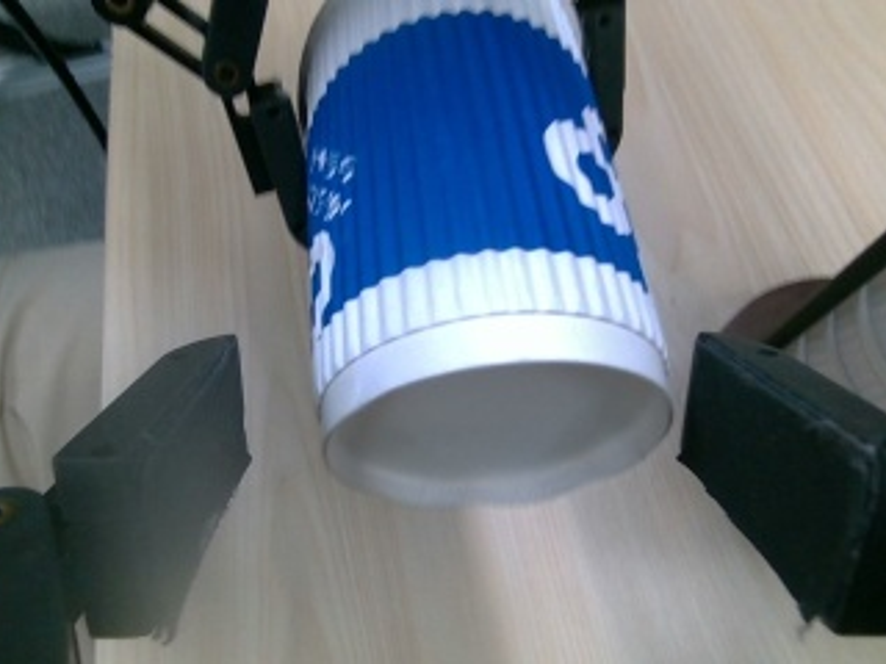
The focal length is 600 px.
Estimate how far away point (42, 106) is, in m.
1.17
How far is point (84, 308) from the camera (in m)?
0.34
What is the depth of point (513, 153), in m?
0.10
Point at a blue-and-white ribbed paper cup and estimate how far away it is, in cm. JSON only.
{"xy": [491, 385], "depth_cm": 9.1}
